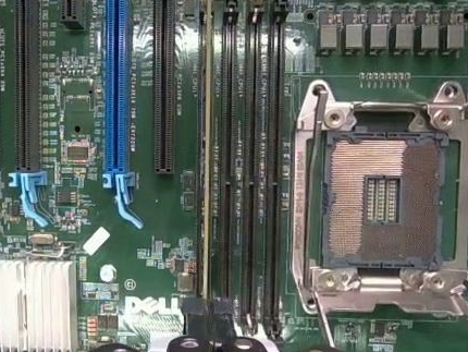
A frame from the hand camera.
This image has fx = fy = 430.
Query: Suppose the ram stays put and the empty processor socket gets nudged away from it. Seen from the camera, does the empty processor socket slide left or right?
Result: right
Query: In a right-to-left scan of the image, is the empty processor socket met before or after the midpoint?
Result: before
